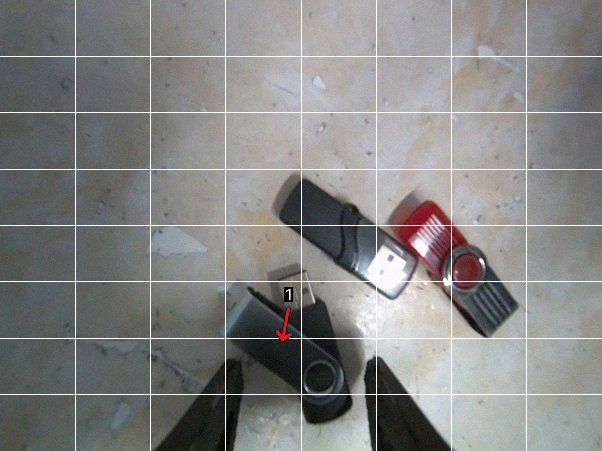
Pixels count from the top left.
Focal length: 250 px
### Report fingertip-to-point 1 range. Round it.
About 2 cm

